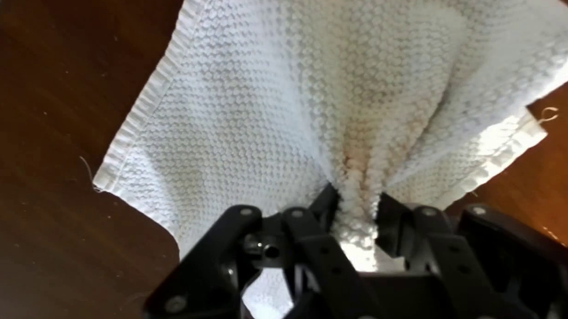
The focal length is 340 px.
Estimate the distance between the camera and the ribbed hem at x=148, y=92.
A: 195 mm
B: 360 mm
-> A
What is the distance between the camera and the point at x=252, y=46?
A: 174 mm
B: 348 mm
C: 87 mm
D: 695 mm
-> A
Say the depth of the point at x=22, y=18.
A: 90 mm
B: 855 mm
C: 404 mm
D: 191 mm
-> D
What distance separates the point at x=337, y=303 from the camera?
A: 76 mm
B: 136 mm
C: 244 mm
-> A
The point at x=451, y=50: more than 80 mm from the lens or not?
A: No
B: Yes
-> B
How far apart are the ribbed hem at x=148, y=92 and the point at x=252, y=46 in real space, point to point?
A: 68 mm
B: 32 mm
-> A
What is the distance between the camera and the point at x=205, y=168?
A: 100 mm
B: 210 mm
-> B
